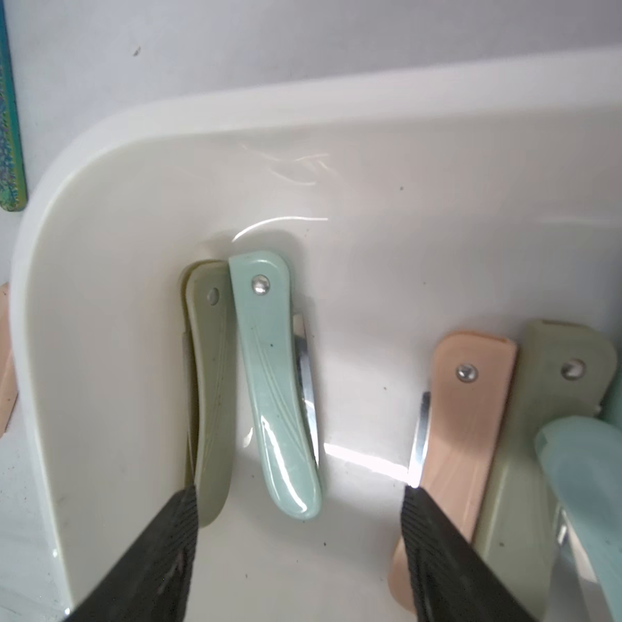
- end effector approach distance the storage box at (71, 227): 0.02 metres.
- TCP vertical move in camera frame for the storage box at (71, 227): Up.
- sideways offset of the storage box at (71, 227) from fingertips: Left 0.05 metres.
